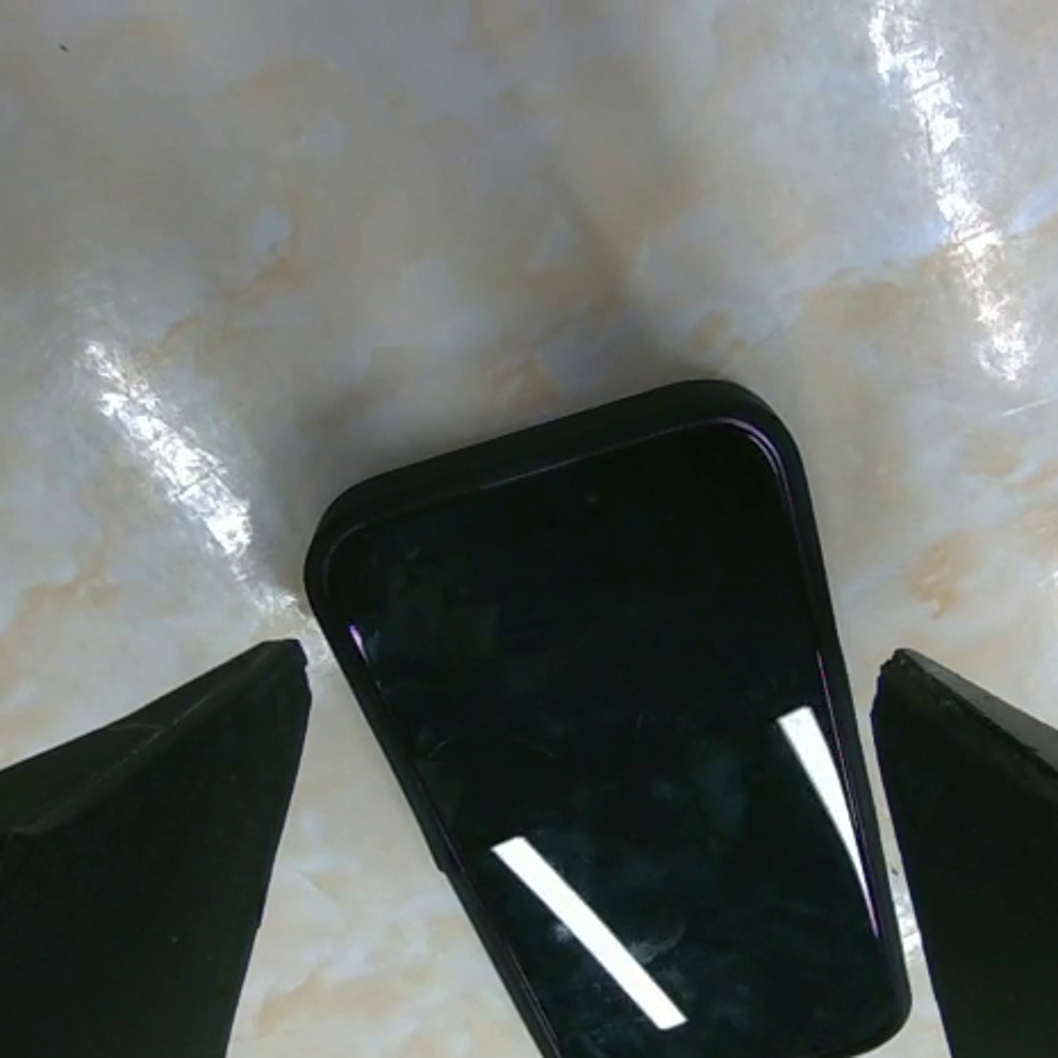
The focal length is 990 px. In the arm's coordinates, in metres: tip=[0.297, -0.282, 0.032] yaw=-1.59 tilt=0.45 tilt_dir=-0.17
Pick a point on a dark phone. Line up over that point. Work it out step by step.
Dark phone: at (574, 604)
Spot straight below the gripper: (577, 652)
Gap right in the image ≈ 0.000 m
Gap up in the image ≈ 0.009 m
Image right, in the arm's axes = (cos(yaw), sin(yaw)) = (cos(-1.59), sin(-1.59)) = (-0.019, -1.000)
Image up, in the arm's axes = (-sin(yaw), cos(yaw)) = (1.000, -0.019)
Move = gap right * image right + gap up * image up = 0.000 * (-0.019, -1.000) + 0.009 * (1.000, -0.019) = (0.009, 0.000) m
Target = tip + move = (0.297, -0.282) + (0.009, 0.000) = (0.306, -0.282) m
Distance to move = sqrt(0.009^2 + 0.000^2) = 0.009 m
Lined up to begin with (within 0.02 m)? 0.009 < 0.02, so yes
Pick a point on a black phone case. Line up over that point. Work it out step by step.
Black phone case: at (688, 403)
Spot straight below the gripper: (577, 652)
Gap right in the image ≈ 0.016 m
Gap up in the image ≈ 0.039 m
Image right, in the arm's axes = (cos(yaw), sin(yaw)) = (cos(-1.59), sin(-1.59)) = (-0.019, -1.000)
Image up, in the arm's axes = (-sin(yaw), cos(yaw)) = (1.000, -0.019)
Move = gap right * image right + gap up * image up = 0.016 * (-0.019, -1.000) + 0.039 * (1.000, -0.019) = (0.039, -0.017) m
Target = tip + move = (0.297, -0.282) + (0.039, -0.017) = (0.336, -0.299) m
Distance to move = sqrt(0.039^2 + (-0.017)^2) = 0.043 m
Lined up to begin with (within 0.02 m)? 0.043 >= 0.02, so no
